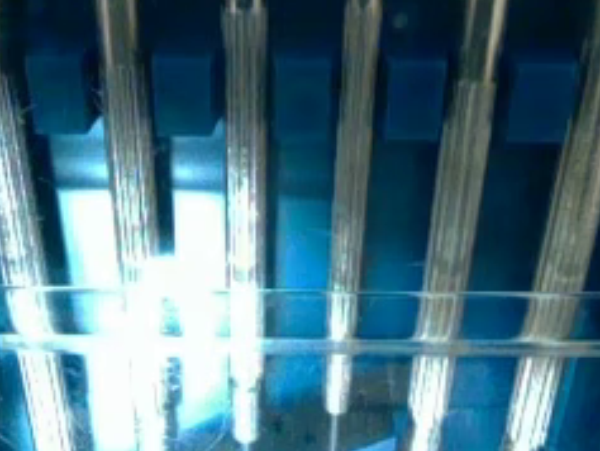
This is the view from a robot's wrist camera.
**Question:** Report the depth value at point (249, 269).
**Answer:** approximately 70 mm

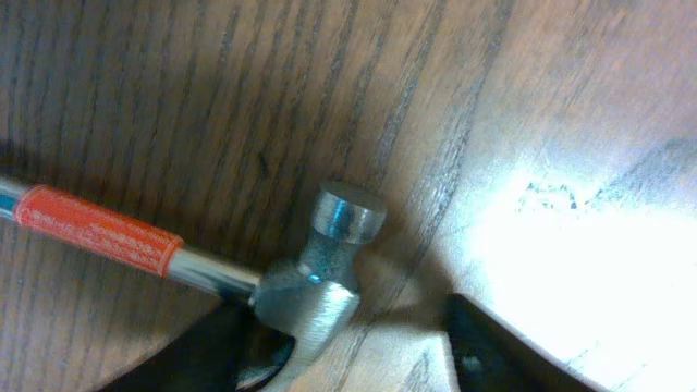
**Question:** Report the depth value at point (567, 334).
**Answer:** approximately 98 mm

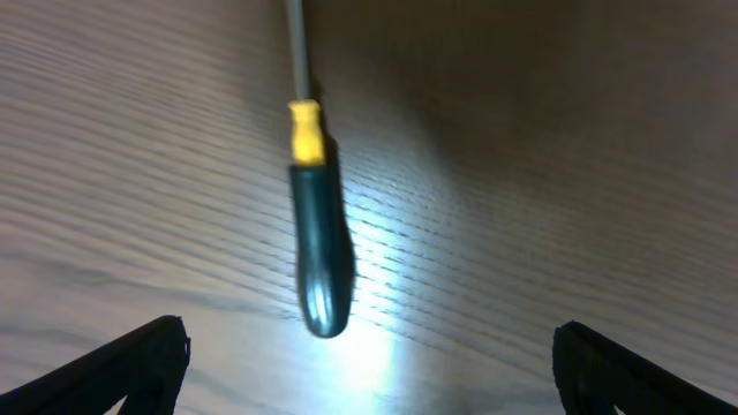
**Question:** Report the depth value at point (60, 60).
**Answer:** approximately 153 mm

